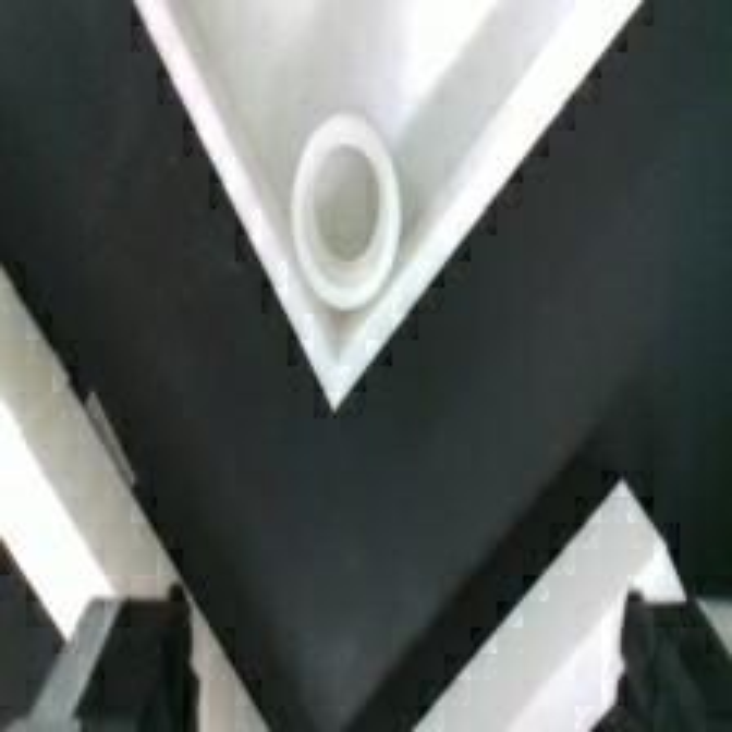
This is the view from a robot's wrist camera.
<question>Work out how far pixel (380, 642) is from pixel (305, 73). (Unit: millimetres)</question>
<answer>130</answer>
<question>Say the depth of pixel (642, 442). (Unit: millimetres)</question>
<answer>204</answer>
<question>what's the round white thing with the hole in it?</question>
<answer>It looks like a plain white ring or short tube.</answer>
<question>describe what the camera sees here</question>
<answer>A white ring sits in the corner of a white tray-like piece on a dark surface, with other white pieces at the lower left and lower right and gripper fingers at the bottom corners.</answer>
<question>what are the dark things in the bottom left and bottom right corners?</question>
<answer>They look like the gripper's own fingers.</answer>
